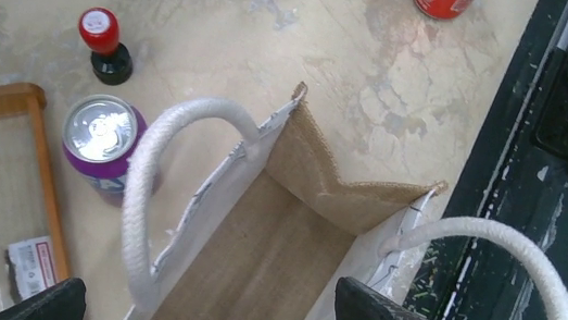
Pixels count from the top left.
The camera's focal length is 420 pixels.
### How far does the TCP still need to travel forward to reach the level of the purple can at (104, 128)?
175 mm

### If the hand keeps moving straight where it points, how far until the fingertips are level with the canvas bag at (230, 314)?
117 mm

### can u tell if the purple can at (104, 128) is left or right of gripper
Left

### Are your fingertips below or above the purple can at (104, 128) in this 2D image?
Below

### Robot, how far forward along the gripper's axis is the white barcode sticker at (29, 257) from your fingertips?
145 mm

